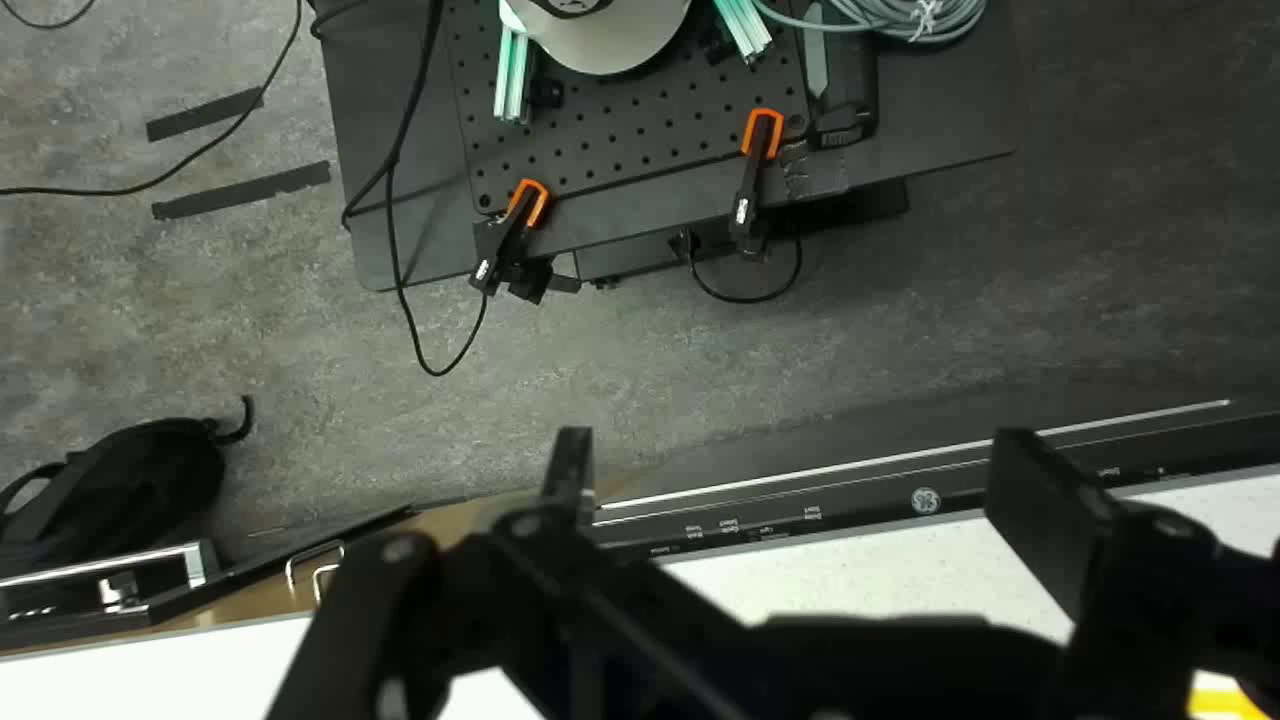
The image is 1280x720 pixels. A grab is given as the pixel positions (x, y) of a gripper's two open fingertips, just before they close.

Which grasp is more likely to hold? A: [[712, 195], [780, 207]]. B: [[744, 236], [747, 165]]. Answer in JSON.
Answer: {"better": "A", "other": "too_narrow"}

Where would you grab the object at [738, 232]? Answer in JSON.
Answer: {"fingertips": [[732, 173], [774, 176]]}

